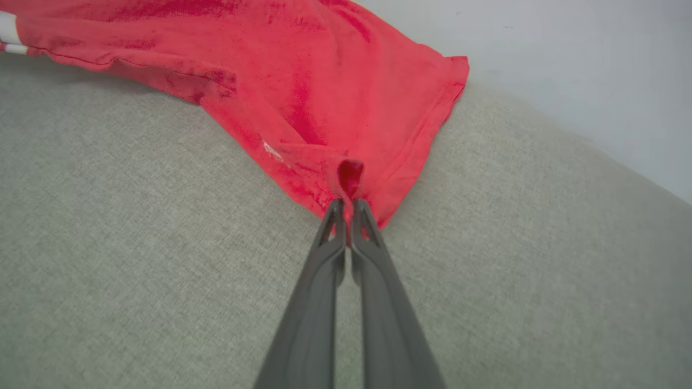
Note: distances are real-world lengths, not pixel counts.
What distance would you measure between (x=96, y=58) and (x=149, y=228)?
14.0cm

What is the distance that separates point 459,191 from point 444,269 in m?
0.060

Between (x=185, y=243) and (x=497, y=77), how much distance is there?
0.444 m

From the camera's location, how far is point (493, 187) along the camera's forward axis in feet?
0.647

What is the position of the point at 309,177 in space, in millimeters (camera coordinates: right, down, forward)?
(-20, -8, 154)

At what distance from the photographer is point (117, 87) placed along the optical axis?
197 mm

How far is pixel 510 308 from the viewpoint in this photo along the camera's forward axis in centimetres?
15.8

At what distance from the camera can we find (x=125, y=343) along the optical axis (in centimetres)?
13.0

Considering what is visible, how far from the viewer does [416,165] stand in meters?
0.187

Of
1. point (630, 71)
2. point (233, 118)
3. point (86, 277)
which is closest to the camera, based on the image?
point (86, 277)

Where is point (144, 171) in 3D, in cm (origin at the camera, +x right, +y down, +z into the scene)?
(-12.9, -1.3, 16.9)

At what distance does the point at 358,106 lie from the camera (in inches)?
8.22

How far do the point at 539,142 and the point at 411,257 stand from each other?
0.172 meters

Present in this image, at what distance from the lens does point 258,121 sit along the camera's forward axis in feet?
0.560

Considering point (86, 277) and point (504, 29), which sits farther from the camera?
point (504, 29)

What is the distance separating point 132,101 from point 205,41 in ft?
0.250

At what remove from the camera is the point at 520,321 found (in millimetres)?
155

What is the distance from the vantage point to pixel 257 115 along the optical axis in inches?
6.80

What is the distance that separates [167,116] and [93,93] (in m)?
0.064

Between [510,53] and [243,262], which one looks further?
[510,53]

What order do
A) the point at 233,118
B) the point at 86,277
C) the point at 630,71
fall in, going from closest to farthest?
the point at 86,277
the point at 233,118
the point at 630,71

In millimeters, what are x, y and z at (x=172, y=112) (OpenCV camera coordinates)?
(-125, -58, 192)
